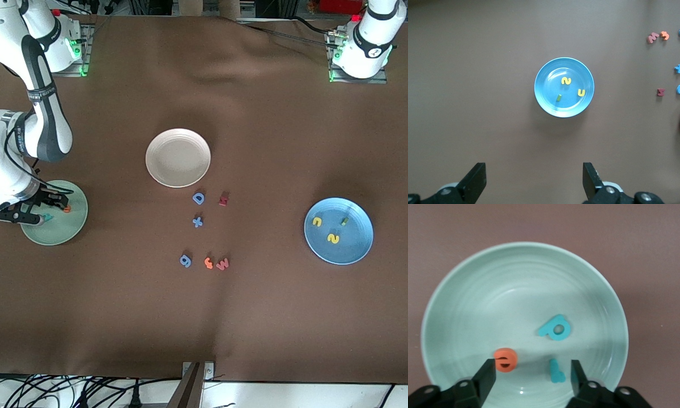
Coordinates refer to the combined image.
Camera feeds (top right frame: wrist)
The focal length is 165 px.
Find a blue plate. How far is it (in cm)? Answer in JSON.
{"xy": [544, 76], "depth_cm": 54.6}
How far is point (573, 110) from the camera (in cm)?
55.8
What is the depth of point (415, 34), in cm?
54.3
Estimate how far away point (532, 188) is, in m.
0.604
